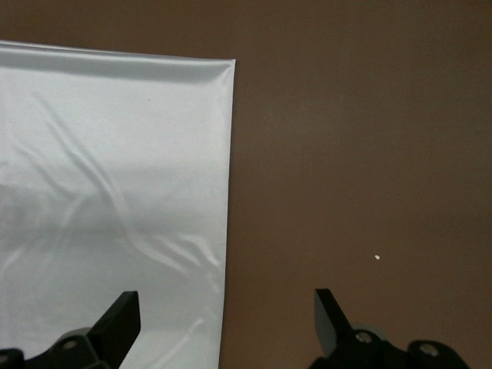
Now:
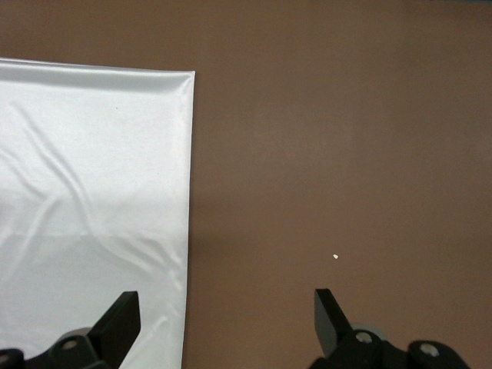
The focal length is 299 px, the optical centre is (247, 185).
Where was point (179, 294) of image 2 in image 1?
[216, 296]
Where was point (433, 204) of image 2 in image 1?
[480, 204]
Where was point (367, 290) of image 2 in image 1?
[407, 290]
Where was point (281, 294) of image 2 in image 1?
hidden
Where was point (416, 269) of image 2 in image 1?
[457, 270]
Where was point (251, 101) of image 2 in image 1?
[296, 93]
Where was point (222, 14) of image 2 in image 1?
out of view
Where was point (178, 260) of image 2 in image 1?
[216, 263]
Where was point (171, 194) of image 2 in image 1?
[209, 193]
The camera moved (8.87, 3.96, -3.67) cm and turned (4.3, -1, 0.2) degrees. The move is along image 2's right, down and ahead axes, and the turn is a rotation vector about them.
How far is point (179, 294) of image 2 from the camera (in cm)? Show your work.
Match in image 1: (216, 296)
Lens distortion: small
With the camera's turn undone = (216, 296) rotated by (-4.3, 1, -0.2) degrees = (221, 322)
Disparity in x = 221 - 179 = 42 px
Pixels from centre = 221 - 247 = -26 px
Depth = (focal length * move right - pixels from centre * move ahead) / disparity = (299 * 8.87 - (-26) * (-3.67)) / 42 = (2652.13 - 95.42) / 42 = 2556.71 / 42 = 60.9 cm
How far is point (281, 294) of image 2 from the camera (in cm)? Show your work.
Match in image 1: hidden, so can't triangulate
Depth ≈ 60.9 cm
